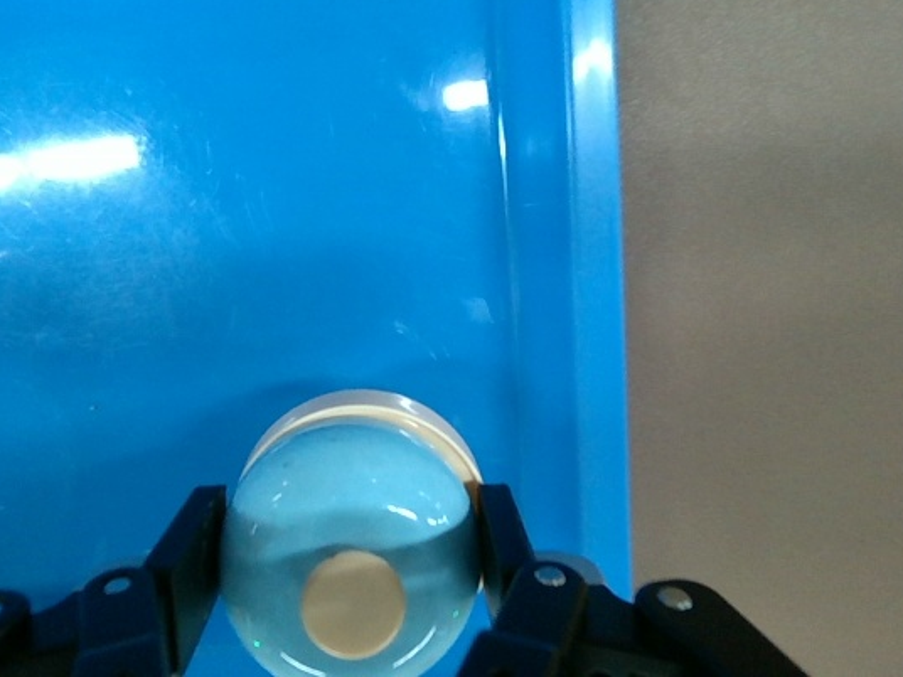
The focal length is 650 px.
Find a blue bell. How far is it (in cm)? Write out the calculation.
Location: (352, 543)
Edge pixels: (223, 533), (477, 533)
Span in the image = 477 - 223 = 254 px
Physical span ≈ 5.3 cm
Depth = focal length × physical span / span in the image = 650 × 5.3 / 254 = 13.6 cm
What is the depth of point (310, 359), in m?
0.200
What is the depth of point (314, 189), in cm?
19.3
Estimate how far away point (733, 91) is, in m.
0.195
